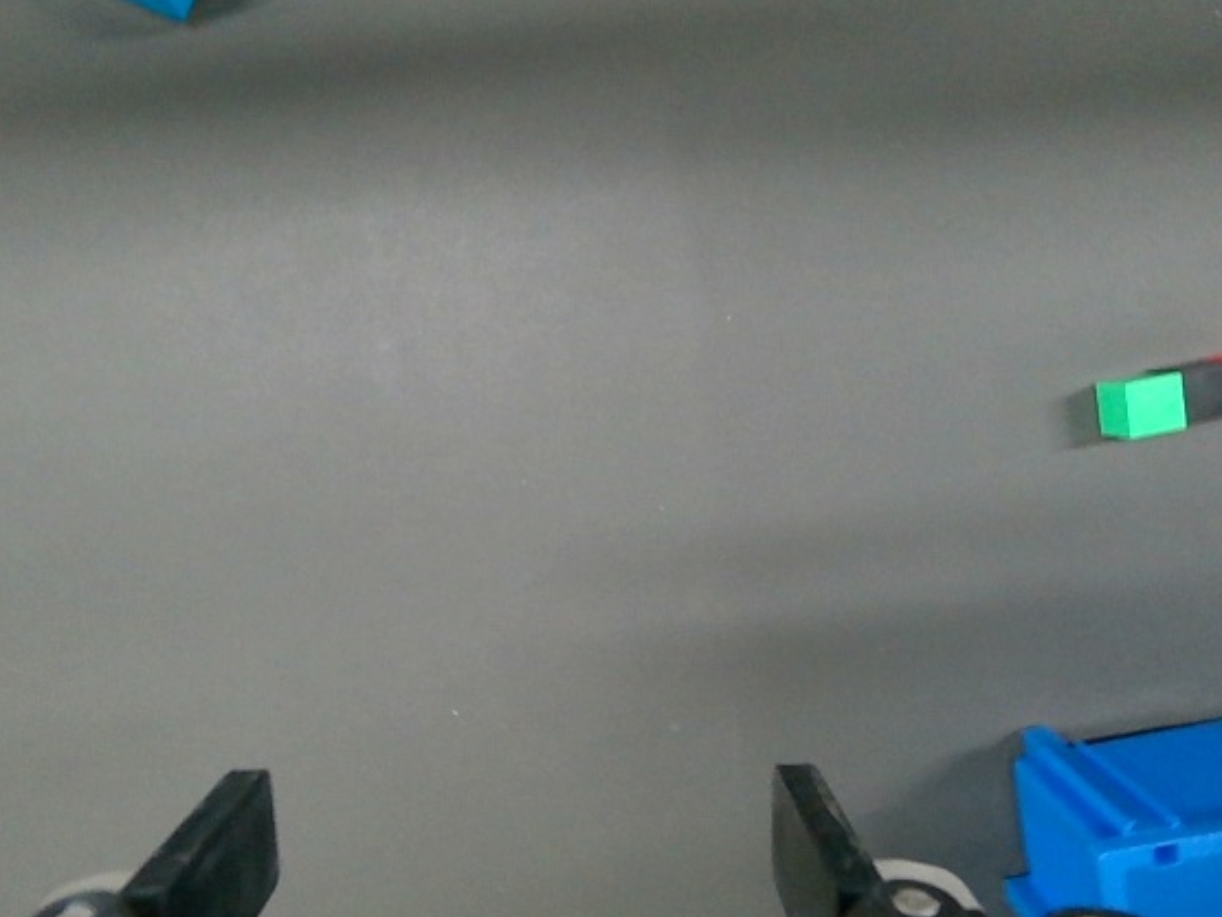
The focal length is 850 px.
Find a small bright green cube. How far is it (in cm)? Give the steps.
Position in the image: (1141, 405)
Edges: (1136, 376), (1146, 435)
Span in pixels = √((1146 − 1136)² + (435 − 376)²) = 60 px
Actual span ≈ 3.9 cm
Distance from the camera = focal length × actual span / span in pixels = 850 × 3.9 / 60 = 55.2 cm
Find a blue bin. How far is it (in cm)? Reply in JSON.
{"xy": [1152, 823], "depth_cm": 50.6}
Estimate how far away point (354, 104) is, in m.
0.561
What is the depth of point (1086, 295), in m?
0.564
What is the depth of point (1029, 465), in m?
0.583
